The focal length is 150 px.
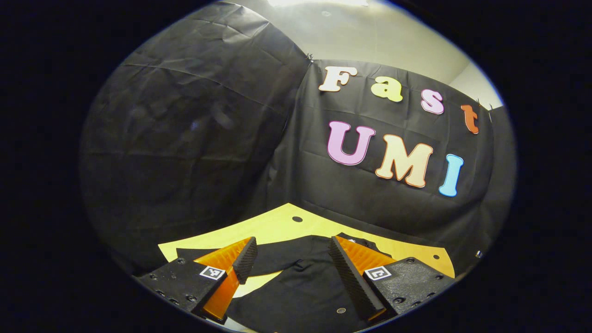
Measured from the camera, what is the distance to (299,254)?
402 millimetres

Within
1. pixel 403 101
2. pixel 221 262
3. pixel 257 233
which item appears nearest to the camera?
pixel 221 262

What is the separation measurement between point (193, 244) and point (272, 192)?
2.651 ft

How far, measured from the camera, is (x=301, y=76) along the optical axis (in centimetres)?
101.9

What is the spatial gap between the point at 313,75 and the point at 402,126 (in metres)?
0.879

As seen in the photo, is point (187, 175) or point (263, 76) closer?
point (187, 175)

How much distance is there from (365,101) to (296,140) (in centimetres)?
61.5

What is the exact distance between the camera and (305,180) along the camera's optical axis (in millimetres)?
1035

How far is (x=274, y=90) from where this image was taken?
2.734ft

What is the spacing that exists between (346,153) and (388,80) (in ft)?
2.430

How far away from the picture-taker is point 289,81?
3.041 feet

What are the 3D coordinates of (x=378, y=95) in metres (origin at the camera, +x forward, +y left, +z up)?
(0.776, -0.571, 0.569)

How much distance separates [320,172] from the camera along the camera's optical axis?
3.224ft

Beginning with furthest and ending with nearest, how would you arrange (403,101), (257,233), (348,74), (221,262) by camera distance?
(348,74)
(403,101)
(257,233)
(221,262)

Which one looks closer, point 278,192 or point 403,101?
point 403,101

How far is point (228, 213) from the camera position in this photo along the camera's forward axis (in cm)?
81.4

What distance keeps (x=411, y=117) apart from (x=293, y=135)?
2.862 feet

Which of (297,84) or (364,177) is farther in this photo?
(297,84)

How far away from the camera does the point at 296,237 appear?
0.515 meters

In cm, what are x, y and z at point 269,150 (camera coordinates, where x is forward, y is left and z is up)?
(102.4, 18.5, 14.2)

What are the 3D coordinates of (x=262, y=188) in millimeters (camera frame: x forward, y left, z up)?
(1075, 252, -178)

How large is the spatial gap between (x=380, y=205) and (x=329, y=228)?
376 millimetres

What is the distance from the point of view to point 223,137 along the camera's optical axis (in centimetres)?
64.3
